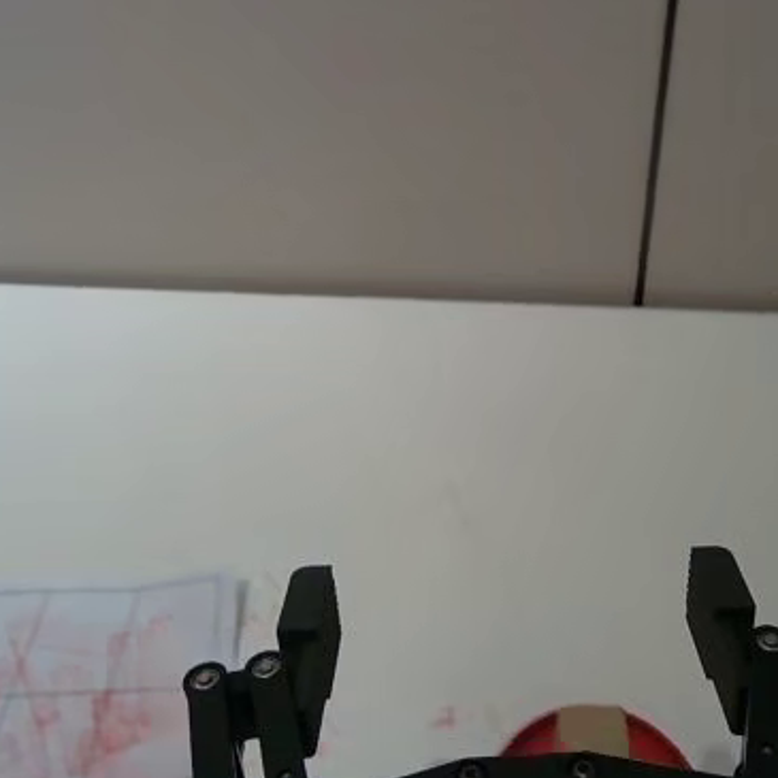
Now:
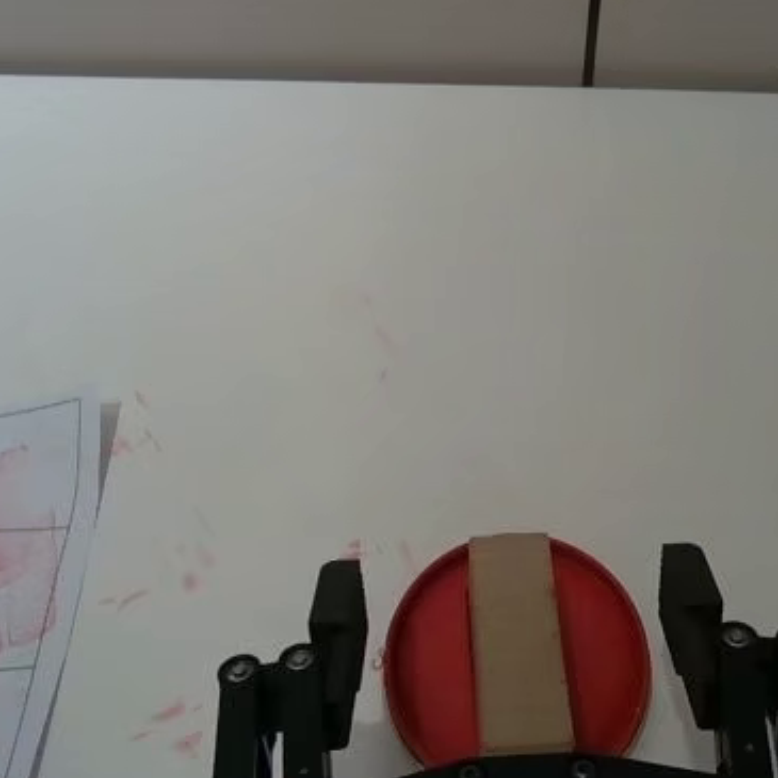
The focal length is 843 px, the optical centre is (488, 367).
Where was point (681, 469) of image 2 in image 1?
hidden
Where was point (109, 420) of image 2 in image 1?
[241, 596]
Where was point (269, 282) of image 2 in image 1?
[374, 474]
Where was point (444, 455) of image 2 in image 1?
[525, 630]
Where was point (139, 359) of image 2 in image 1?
[266, 539]
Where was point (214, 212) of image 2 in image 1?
[327, 411]
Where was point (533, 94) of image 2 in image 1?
[594, 312]
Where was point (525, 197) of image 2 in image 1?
[589, 402]
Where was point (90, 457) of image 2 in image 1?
[225, 625]
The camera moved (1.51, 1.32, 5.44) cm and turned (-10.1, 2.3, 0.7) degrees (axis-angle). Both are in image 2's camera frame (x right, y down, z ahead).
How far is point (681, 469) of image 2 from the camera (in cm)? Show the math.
In image 1: hidden, so can't triangulate
Depth by eye ≈ 25.5 cm
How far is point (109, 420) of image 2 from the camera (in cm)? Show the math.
In image 1: (241, 596)
Lens distortion: small
Without the rotation = (241, 596) rotated by (10.1, -2.3, -0.7) degrees = (214, 447)
Shift in x = 214 − 109 = 105 px
Pixels from centre = 214 − 488 = -274 px
Depth = (focal length × move right − pixels from centre × move ahead) / shift = (843 × 1.51 − (-274) × 5.44) / 105 = (1272.93 − (-1490.56)) / 105 = 2763.49 / 105 = 26.3 cm
